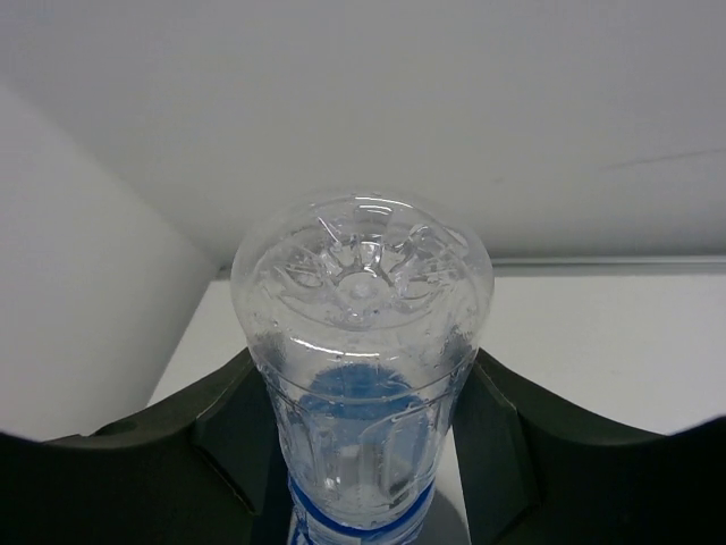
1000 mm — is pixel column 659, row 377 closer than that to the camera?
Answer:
Yes.
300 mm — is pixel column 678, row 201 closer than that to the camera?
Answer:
No.
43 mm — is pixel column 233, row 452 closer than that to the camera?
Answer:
No.
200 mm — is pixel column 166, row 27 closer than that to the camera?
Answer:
No.
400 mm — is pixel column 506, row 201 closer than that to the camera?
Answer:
No.
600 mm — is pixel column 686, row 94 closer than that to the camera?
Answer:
Yes.
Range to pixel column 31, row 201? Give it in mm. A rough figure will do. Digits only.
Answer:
802
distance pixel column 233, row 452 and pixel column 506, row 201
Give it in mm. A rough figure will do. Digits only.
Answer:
592
